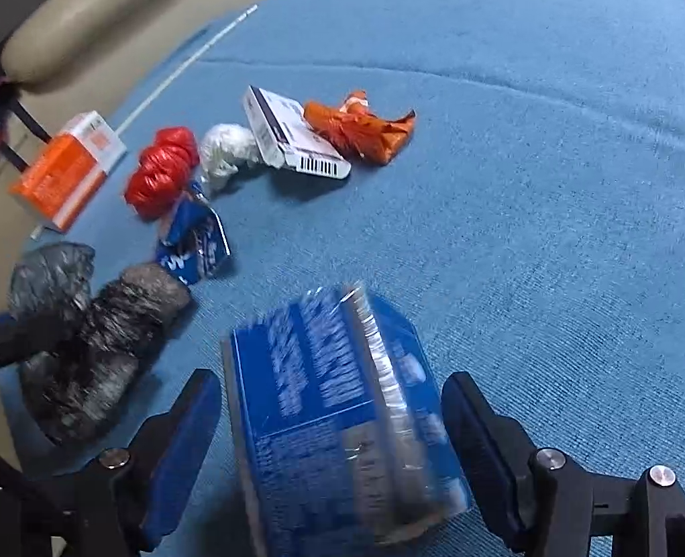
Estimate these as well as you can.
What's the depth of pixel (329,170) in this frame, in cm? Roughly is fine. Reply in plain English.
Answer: The camera is 24 cm from pixel (329,170).
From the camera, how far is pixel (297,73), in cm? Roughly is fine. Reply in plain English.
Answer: That's 38 cm.
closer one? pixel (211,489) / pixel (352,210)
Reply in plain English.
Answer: Going with pixel (211,489).
